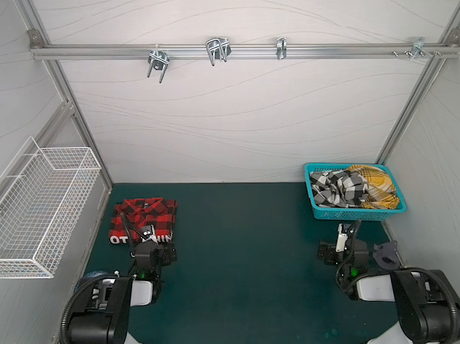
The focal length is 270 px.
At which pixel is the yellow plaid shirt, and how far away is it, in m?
(382, 193), 1.069 m
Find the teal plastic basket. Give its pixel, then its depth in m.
(359, 191), 1.044 m
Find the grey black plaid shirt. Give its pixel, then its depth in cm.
(344, 188), 109.1 cm
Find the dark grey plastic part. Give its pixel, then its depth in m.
(388, 248), 0.979 m
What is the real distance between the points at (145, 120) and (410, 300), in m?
0.976
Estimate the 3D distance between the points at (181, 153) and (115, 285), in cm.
73.2
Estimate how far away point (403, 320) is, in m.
0.509
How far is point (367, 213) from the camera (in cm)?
105.2
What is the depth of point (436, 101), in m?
0.897
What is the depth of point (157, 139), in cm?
109.6
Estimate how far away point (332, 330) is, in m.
0.838
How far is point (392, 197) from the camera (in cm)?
104.8
